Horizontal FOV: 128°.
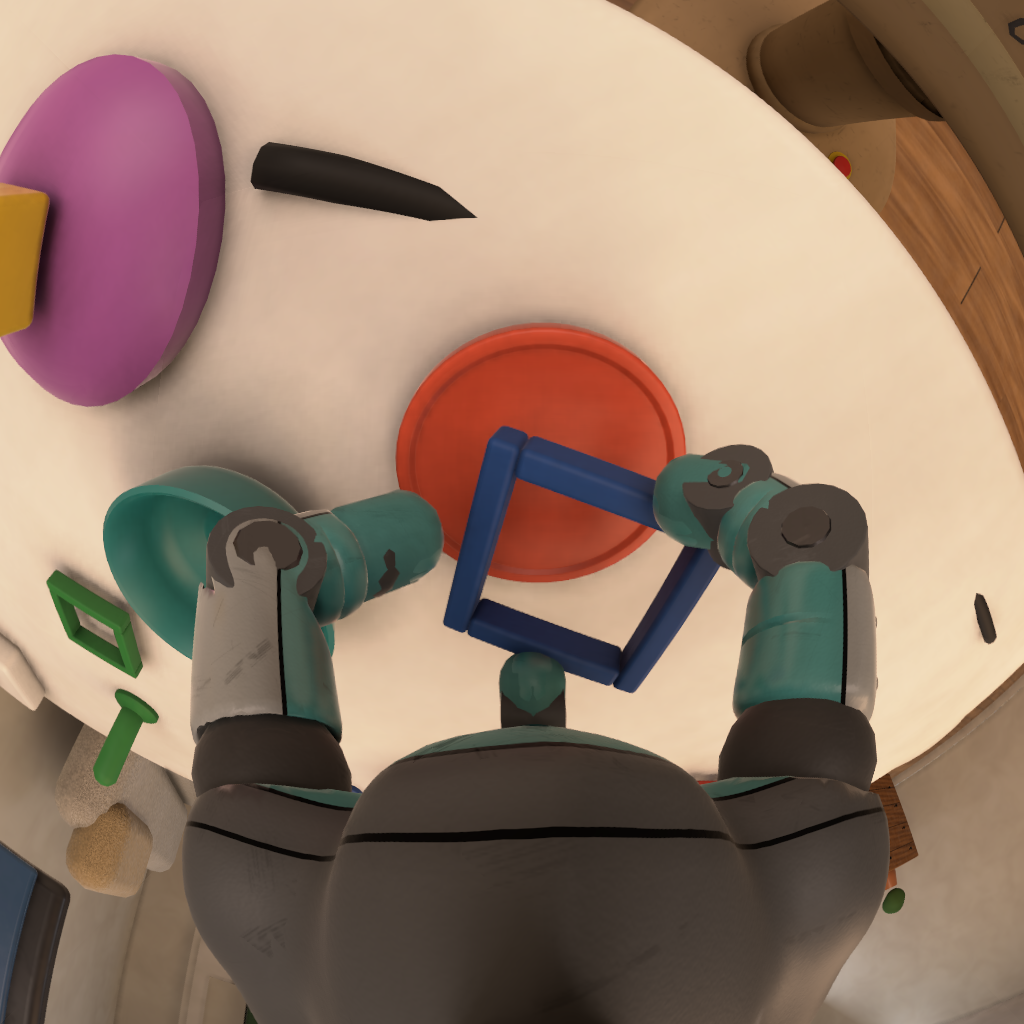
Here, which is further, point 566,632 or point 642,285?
point 566,632

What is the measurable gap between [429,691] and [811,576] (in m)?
0.237

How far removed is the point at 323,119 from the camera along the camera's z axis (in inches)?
3.75

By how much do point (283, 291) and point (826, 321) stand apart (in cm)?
19.1

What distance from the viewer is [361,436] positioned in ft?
0.526

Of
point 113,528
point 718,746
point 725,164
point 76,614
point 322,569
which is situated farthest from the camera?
point 718,746

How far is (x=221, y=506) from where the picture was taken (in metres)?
0.124

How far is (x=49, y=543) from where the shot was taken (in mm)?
197

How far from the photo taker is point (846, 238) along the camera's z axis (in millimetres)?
110

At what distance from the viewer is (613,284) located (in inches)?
5.07

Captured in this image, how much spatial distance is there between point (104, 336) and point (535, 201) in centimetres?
14.9

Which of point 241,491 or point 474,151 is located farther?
point 241,491

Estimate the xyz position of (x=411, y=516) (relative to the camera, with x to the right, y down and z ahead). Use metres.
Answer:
(-0.022, 0.001, 0.101)

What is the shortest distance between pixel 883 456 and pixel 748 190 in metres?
0.133

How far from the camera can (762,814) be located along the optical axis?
3.8cm

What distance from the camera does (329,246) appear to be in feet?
0.395

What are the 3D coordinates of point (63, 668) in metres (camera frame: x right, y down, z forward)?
(-0.480, 0.168, 0.302)

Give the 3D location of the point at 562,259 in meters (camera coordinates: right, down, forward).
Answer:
(0.015, -0.077, 0.125)

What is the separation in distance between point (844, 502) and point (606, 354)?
0.087 meters

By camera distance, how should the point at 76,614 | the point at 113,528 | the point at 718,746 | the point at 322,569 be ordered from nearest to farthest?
1. the point at 322,569
2. the point at 113,528
3. the point at 76,614
4. the point at 718,746

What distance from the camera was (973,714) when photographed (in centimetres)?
237.9

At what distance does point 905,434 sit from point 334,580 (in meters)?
0.230
